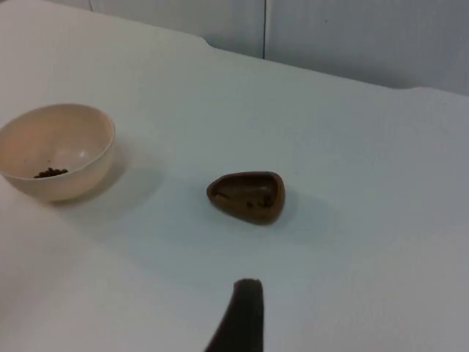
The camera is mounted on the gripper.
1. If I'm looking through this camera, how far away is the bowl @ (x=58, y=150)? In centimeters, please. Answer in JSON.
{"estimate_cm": 61}
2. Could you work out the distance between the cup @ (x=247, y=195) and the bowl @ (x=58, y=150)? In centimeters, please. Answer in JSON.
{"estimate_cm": 27}
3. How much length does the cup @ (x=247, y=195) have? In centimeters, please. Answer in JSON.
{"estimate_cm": 9}
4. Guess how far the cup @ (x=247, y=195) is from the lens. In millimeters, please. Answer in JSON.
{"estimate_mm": 549}
